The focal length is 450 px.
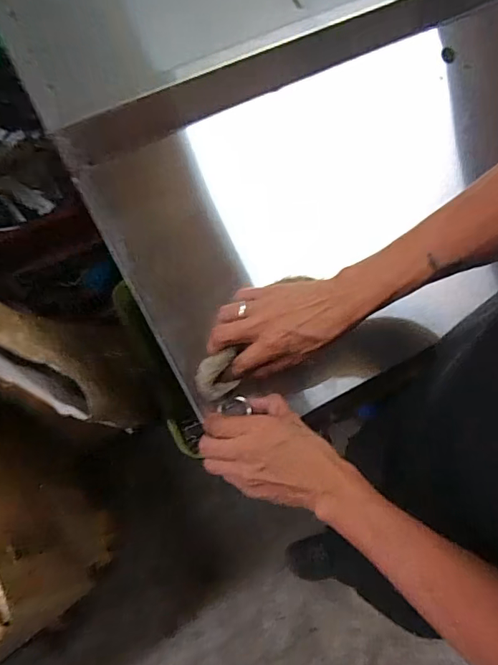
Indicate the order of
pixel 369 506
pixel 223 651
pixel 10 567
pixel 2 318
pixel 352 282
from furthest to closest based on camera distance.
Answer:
pixel 223 651
pixel 2 318
pixel 10 567
pixel 352 282
pixel 369 506

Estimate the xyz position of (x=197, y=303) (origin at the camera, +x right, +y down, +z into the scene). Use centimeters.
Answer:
(-5.5, -2.8, 53.8)

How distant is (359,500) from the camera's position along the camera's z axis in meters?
0.373

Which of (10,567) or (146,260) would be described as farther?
(10,567)

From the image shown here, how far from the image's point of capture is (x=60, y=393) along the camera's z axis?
0.777m

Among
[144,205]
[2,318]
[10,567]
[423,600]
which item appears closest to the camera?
[423,600]

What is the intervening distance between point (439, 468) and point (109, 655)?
111.6 centimetres

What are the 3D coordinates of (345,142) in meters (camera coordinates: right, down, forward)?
(0.123, -0.226, 0.579)

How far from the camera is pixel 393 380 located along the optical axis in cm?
52.1

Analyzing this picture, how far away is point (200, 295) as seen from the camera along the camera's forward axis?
1.774 ft

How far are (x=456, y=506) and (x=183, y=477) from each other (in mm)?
945

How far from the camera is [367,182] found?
599mm

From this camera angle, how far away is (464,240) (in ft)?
1.300

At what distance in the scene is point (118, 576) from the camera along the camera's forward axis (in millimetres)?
1159

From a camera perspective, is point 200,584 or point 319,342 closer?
point 319,342

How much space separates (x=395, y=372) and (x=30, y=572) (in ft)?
2.326

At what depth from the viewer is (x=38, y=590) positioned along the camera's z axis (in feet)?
2.514

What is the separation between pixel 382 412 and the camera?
0.503m

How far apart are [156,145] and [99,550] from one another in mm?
1032

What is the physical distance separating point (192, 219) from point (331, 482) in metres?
0.332

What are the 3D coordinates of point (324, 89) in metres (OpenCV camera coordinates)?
(0.092, -0.275, 0.557)

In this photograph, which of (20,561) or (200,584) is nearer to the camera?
(20,561)

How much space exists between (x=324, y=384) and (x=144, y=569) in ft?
3.105
